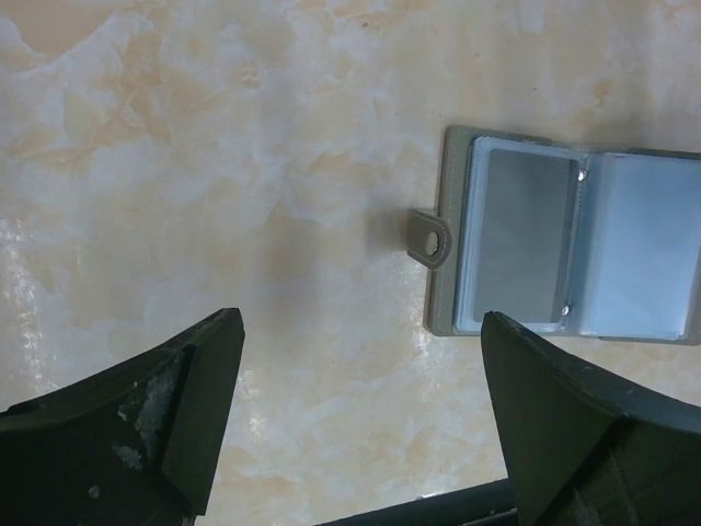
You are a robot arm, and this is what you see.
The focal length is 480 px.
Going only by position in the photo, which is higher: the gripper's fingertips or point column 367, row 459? the gripper's fingertips
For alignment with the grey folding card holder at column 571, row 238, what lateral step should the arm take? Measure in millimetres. 111 millimetres to the right
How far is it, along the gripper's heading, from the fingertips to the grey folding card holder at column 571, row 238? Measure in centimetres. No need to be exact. 9 centimetres
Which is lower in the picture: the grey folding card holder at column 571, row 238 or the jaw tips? the jaw tips
